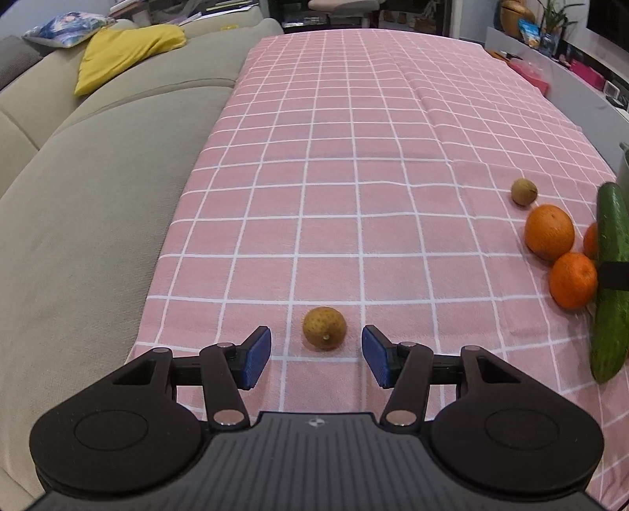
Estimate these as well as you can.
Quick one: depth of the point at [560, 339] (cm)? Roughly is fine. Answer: 17 centimeters
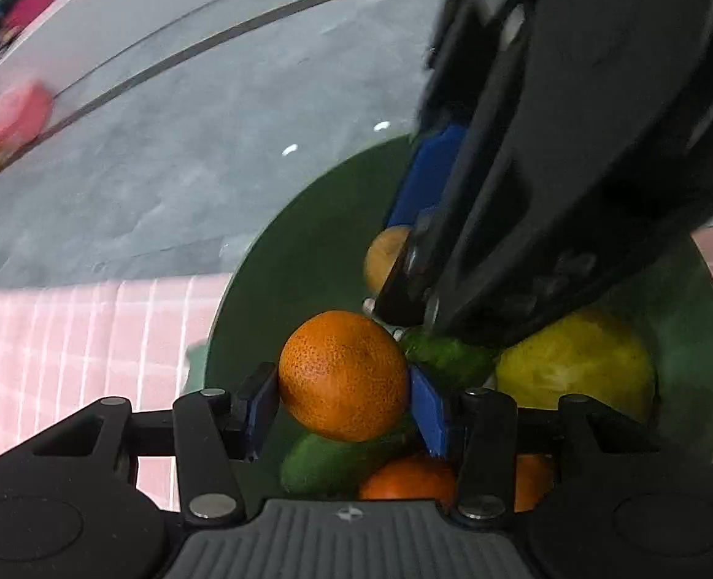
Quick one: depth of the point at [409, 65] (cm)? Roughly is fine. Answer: 83 centimeters
